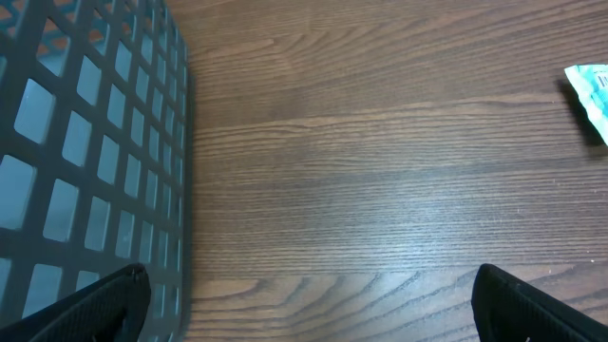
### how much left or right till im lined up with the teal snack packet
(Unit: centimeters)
right 25.3

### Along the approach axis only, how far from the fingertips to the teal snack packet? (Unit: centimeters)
21.3

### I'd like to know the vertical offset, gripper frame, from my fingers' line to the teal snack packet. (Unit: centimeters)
up 2.9

